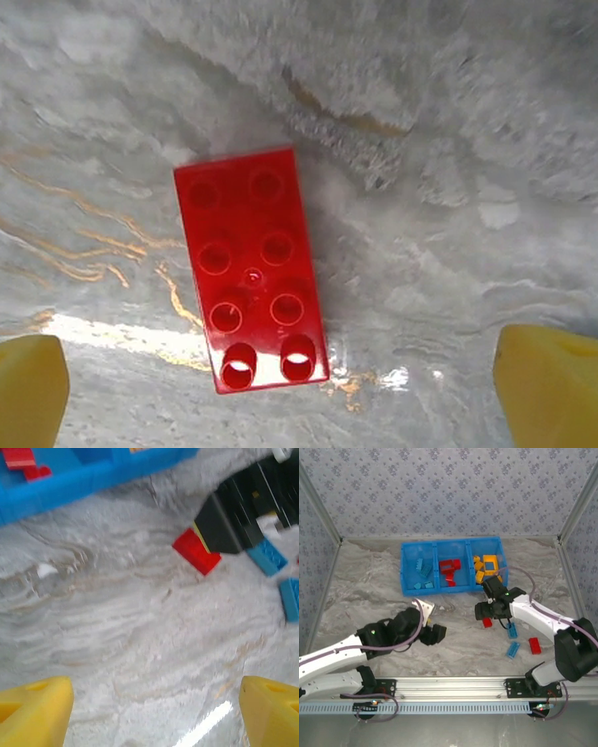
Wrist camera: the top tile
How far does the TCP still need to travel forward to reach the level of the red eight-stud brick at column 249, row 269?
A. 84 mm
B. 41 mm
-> B
